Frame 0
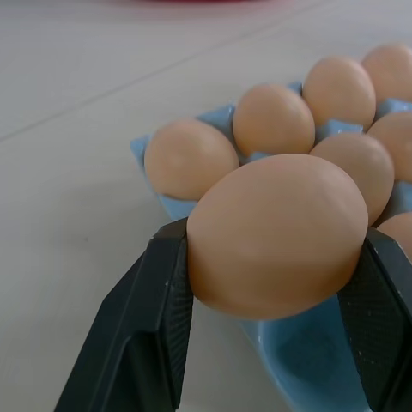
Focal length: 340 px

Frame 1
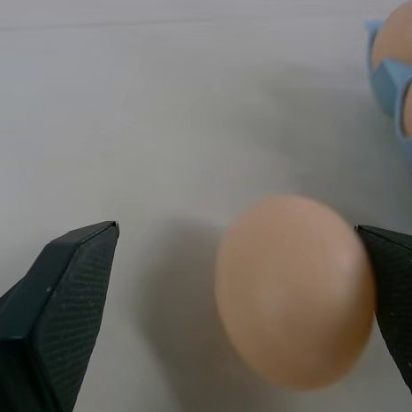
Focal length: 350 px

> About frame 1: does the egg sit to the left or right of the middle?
right
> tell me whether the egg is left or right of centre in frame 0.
right
